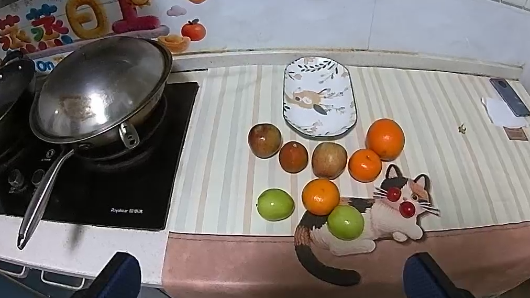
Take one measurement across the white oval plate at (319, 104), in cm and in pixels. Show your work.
Actual size ≈ 16.1 cm
Edge pixels: (283, 97), (353, 97)
Apparent size = 353 - 283 = 70 px
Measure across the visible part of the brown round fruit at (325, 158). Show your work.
Actual size ≈ 6.4 cm
Edge pixels: (311, 156), (346, 163)
Apparent size = √((346 - 311)² + (163 - 156)²) = 36 px
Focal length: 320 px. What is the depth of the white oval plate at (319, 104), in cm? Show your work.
Depth = focal length × actual size / apparent size = 320 × 16.1 / 70 = 73.6 cm
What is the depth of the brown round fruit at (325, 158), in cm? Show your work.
Depth = focal length × actual size / apparent size = 320 × 6.4 / 36 = 56.9 cm
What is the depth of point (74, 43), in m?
0.736
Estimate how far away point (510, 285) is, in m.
0.564
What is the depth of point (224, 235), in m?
0.534
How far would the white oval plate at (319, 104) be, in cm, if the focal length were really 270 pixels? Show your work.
Depth = focal length × actual size / apparent size = 270 × 16.1 / 70 = 62.1 cm
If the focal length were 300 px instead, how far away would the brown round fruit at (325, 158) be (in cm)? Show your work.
Depth = focal length × actual size / apparent size = 300 × 6.4 / 36 = 53.3 cm
